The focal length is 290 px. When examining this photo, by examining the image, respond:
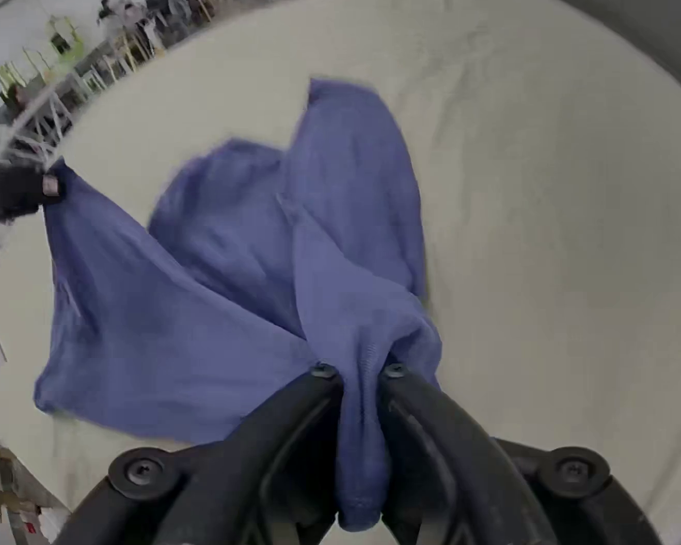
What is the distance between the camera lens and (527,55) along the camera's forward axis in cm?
30.6

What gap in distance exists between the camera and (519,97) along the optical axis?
273 mm

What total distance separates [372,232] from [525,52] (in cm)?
41.5

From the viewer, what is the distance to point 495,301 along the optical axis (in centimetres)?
20.1

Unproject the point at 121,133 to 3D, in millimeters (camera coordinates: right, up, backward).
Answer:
(-553, 316, -541)

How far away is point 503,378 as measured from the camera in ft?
0.59

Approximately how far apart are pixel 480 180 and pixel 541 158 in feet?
0.25

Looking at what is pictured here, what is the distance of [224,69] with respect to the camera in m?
0.51

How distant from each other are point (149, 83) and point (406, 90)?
34.37 inches

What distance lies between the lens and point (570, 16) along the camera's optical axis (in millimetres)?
341

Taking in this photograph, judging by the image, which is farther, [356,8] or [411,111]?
[356,8]

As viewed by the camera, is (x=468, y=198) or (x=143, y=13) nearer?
(x=468, y=198)

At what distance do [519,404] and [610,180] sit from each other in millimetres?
237

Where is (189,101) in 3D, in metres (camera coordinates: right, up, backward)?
(-0.320, 0.338, -0.484)

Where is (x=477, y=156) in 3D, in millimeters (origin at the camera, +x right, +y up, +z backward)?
(137, 112, -255)

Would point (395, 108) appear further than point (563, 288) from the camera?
Yes

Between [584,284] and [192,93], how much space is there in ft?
2.39

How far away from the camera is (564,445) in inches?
5.74

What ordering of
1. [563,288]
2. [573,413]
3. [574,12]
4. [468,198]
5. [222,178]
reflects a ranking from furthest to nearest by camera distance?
[574,12]
[222,178]
[468,198]
[563,288]
[573,413]

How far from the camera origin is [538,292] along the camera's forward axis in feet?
0.63

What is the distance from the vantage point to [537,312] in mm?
188

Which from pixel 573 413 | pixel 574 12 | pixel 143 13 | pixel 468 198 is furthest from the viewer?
pixel 143 13

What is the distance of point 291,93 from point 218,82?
0.23 m
